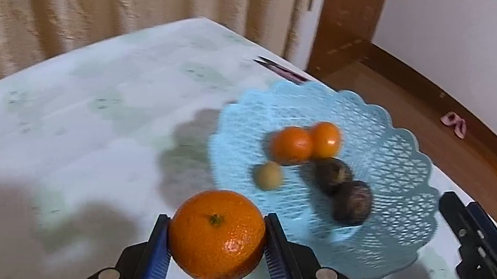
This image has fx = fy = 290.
Determine the physical width of the small yellowish fruit.
Looks like 0.028 meters.
What's the depth of the small yellowish fruit in this frame?
Its depth is about 0.250 meters.
In this picture, how far from the camera is the light blue lattice basket?
It's about 0.256 meters away.
